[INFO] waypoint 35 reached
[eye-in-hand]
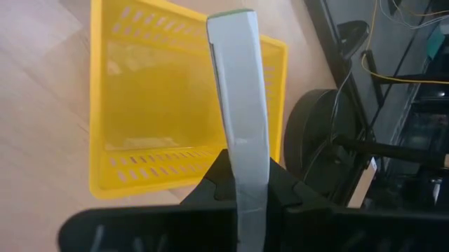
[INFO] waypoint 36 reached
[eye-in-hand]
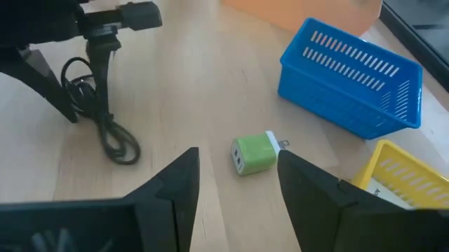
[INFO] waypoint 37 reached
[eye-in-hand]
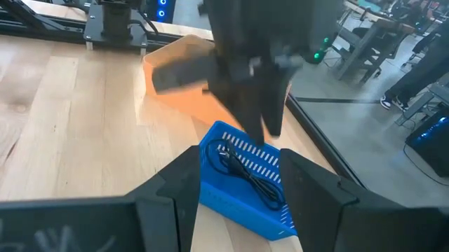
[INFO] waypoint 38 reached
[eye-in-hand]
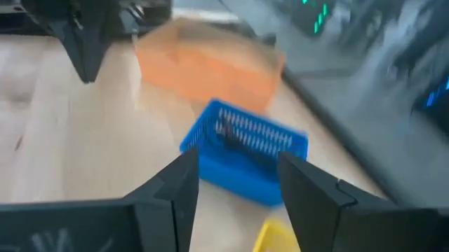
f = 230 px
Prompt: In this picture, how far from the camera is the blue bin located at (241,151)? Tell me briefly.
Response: About 14.1 inches from the camera.

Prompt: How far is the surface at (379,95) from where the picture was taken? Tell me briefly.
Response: The depth is 92.2 inches.

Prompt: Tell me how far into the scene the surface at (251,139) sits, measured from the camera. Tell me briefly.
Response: Depth: 14.1 inches.

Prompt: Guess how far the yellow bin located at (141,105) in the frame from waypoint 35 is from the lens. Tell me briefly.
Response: The yellow bin located at (141,105) in the frame from waypoint 35 sits about 7.3 inches away.

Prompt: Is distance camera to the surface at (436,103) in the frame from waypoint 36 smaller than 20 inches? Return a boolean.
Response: True

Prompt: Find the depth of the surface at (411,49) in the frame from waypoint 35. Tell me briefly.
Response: Approximately 133.3 inches.

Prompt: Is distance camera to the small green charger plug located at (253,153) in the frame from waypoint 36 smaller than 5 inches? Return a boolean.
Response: False

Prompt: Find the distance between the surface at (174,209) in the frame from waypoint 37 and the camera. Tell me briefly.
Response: Roughly 2.5 inches.

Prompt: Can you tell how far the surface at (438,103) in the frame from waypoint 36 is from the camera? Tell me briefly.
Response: I'd say 13.2 inches.

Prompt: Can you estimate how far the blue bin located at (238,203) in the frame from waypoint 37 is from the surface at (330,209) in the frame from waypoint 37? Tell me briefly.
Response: roughly 7.6 inches

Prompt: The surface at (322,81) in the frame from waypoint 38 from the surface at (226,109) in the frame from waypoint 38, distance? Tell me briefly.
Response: approx 87.5 inches

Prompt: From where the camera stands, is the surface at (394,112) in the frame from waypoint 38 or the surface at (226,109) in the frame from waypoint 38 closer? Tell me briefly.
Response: The surface at (226,109) in the frame from waypoint 38 sits closer.

